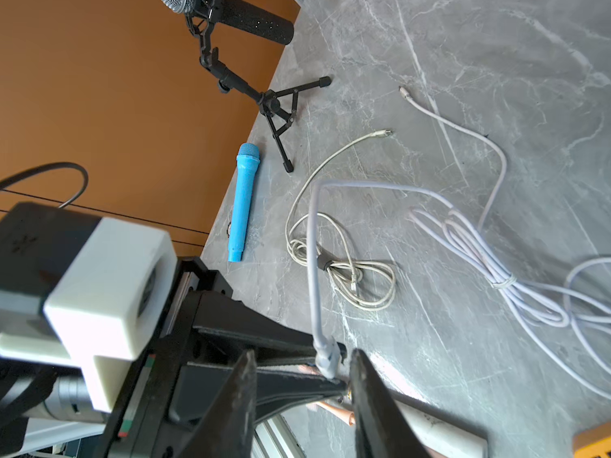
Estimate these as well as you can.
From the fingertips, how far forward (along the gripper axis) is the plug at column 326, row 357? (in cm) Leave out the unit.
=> 2.9
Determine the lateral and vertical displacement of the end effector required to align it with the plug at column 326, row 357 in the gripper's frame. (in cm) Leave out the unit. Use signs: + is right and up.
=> (1.1, -3.5)
